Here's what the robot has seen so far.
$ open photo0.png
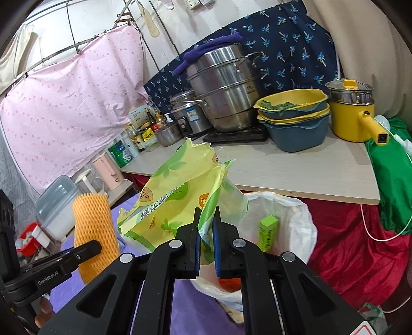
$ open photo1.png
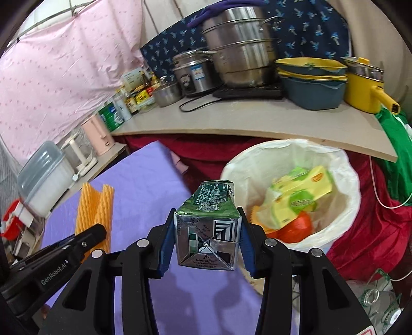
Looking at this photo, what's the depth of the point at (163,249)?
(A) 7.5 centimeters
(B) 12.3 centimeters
(A)
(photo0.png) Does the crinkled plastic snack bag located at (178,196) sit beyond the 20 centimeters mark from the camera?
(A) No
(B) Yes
(A)
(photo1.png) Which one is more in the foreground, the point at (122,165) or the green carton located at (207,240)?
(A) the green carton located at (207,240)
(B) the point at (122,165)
(A)
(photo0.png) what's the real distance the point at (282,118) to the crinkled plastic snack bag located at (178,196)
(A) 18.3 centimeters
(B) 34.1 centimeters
(B)
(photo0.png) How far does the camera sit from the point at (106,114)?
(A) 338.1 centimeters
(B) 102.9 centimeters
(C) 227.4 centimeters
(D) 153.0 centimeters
(B)
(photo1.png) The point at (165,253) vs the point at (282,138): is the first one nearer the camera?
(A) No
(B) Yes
(B)
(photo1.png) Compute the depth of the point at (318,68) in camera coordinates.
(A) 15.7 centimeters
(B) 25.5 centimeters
(B)
